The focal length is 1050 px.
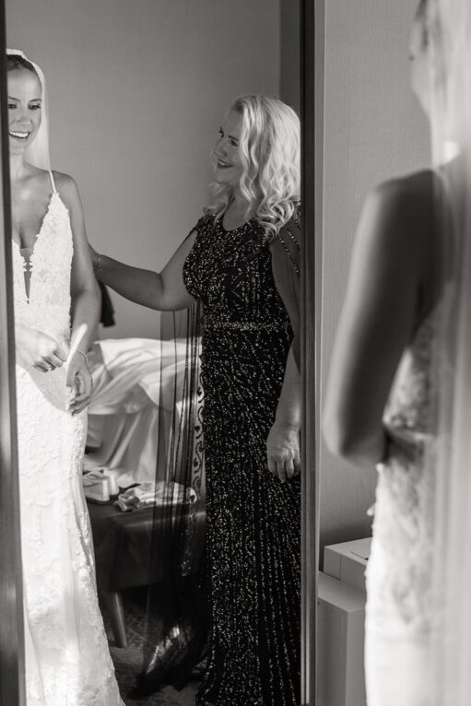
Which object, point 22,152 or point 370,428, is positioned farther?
point 22,152

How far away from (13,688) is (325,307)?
1.29 m

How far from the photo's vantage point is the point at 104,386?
2.24 metres

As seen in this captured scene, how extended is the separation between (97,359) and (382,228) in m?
0.98

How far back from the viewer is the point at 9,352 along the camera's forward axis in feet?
7.01

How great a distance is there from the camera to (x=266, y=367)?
8.11 ft

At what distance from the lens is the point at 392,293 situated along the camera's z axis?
1.41m

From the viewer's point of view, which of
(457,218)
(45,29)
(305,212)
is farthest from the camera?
(305,212)

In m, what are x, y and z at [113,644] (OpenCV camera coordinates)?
(-0.26, 0.63, 2.30)

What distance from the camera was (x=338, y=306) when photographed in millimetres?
2924

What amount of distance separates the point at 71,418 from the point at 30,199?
46cm

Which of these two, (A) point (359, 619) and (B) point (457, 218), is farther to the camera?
(A) point (359, 619)

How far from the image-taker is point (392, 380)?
4.83 feet

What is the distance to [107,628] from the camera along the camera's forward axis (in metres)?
2.29

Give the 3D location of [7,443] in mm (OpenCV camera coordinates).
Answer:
(-468, 187, 2157)

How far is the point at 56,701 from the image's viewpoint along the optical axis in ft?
7.43

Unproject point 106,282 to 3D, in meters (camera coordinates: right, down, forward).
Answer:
(-0.27, -0.15, 2.21)

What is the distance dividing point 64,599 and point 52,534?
0.48 feet

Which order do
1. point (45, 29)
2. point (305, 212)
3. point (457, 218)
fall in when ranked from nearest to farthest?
1. point (457, 218)
2. point (45, 29)
3. point (305, 212)

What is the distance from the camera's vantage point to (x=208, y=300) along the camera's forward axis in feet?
7.75

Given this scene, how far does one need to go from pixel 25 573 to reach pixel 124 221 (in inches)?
30.3

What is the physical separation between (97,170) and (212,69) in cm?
36

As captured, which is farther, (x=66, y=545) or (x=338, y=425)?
(x=66, y=545)
